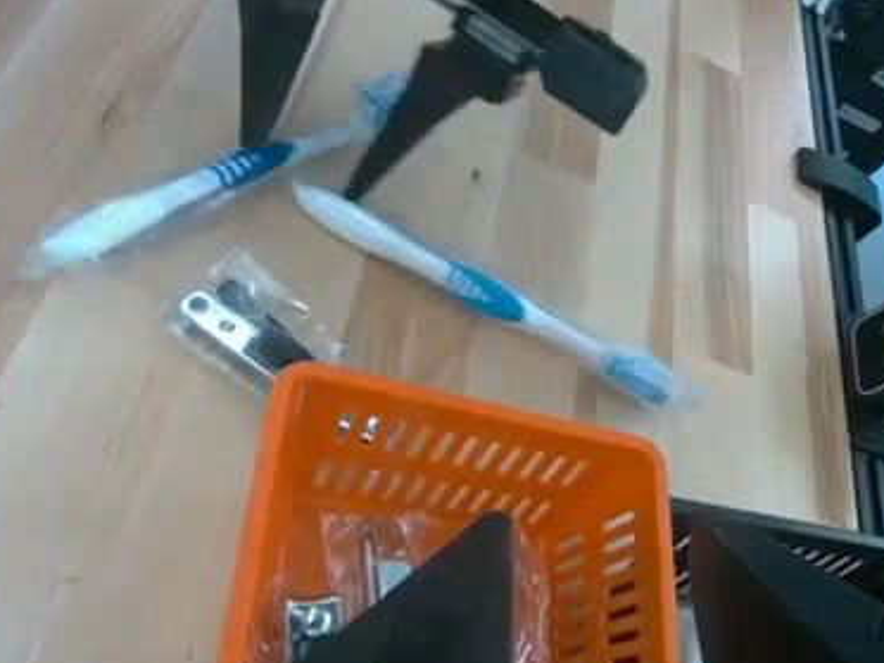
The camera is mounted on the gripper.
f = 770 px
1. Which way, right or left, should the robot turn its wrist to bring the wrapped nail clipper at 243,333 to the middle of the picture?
left
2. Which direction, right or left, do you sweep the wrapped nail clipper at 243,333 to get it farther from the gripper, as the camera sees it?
left
